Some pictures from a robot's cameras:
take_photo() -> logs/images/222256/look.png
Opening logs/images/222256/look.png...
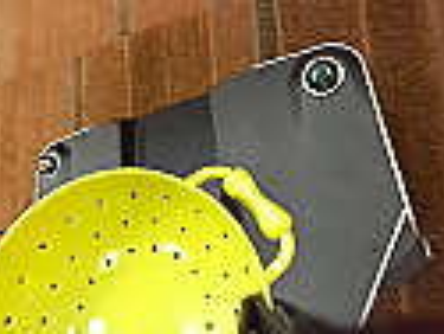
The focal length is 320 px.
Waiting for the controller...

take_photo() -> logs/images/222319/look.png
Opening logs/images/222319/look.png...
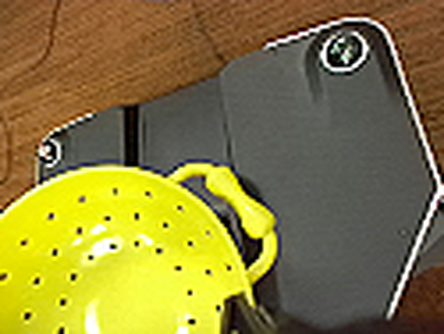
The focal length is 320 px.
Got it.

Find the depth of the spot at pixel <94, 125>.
60.3 cm
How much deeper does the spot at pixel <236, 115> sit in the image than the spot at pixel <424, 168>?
10.4 cm
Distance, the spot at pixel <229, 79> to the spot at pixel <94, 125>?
28.6 cm
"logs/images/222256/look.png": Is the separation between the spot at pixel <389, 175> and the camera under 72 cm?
Yes
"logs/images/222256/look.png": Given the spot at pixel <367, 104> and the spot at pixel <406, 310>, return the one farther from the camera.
The spot at pixel <406, 310>
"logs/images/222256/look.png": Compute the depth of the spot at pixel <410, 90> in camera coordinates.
65.6 cm
